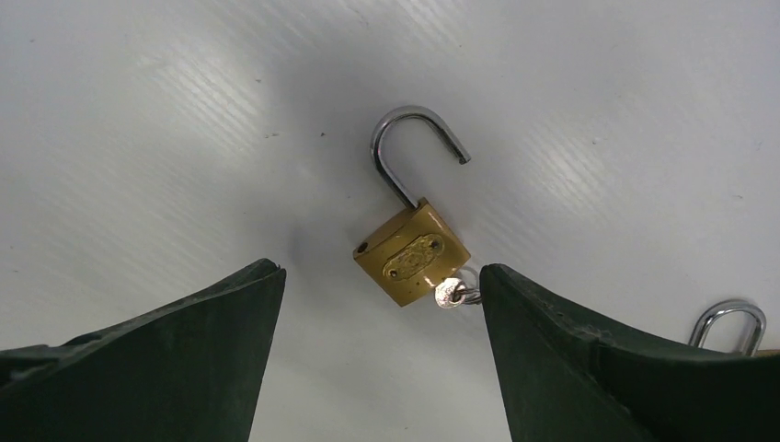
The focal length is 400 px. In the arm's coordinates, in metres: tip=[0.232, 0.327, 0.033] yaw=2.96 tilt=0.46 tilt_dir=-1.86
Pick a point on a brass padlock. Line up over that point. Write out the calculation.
Brass padlock: at (410, 253)
Spot straight below the gripper: (379, 258)
Gap right in the image ≈ 0.013 m
Gap up in the image ≈ 0.002 m
Image right, in the arm's axes = (cos(yaw), sin(yaw)) = (cos(2.96), sin(2.96)) = (-0.984, 0.181)
Image up, in the arm's axes = (-sin(yaw), cos(yaw)) = (-0.181, -0.984)
Move = gap right · image right + gap up · image up = 0.013 · (-0.984, 0.181) + 0.002 · (-0.181, -0.984) = (-0.013, 0.000) m
Target = tip + move = (0.232, 0.327) + (-0.013, 0.000) = (0.219, 0.327) m
Length of the move = √((-0.013)² + 0.000²) = 0.013 m
Lined up to begin with (within 0.02 m)? 0.013 < 0.02, so yes
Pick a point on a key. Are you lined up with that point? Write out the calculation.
Key: at (451, 293)
Spot straight below the gripper: (379, 258)
Gap right in the image ≈ 0.032 m
Gap up in the image ≈ -0.024 m
Image right, in the arm's axes = (cos(yaw), sin(yaw)) = (cos(2.96), sin(2.96)) = (-0.984, 0.181)
Image up, in the arm's axes = (-sin(yaw), cos(yaw)) = (-0.181, -0.984)
Move = gap right · image right + gap up · image up = 0.032 · (-0.984, 0.181) + (-0.024) · (-0.181, -0.984) = (-0.027, 0.029) m
Target = tip + move = (0.232, 0.327) + (-0.027, 0.029) = (0.205, 0.356) m
Length of the move = √((-0.027)² + 0.029²) = 0.040 m
Lined up (within 0.02 m)? 0.040 ≥ 0.02, so no
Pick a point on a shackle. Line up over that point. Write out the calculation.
Shackle: at (731, 322)
Spot straight below the gripper: (379, 258)
Gap right in the image ≈ 0.178 m
Gap up in the image ≈ -0.050 m
Image right, in the arm's axes = (cos(yaw), sin(yaw)) = (cos(2.96), sin(2.96)) = (-0.984, 0.181)
Image up, in the arm's axes = (-sin(yaw), cos(yaw)) = (-0.181, -0.984)
Move = gap right · image right + gap up · image up = 0.178 · (-0.984, 0.181) + (-0.050) · (-0.181, -0.984) = (-0.166, 0.081) m
Target = tip + move = (0.232, 0.327) + (-0.166, 0.081) = (0.066, 0.408) m
Length of the move = √((-0.166)² + 0.081²) = 0.185 m
Lined up to begin with (within 0.02 m)? 0.185 ≥ 0.02, so no
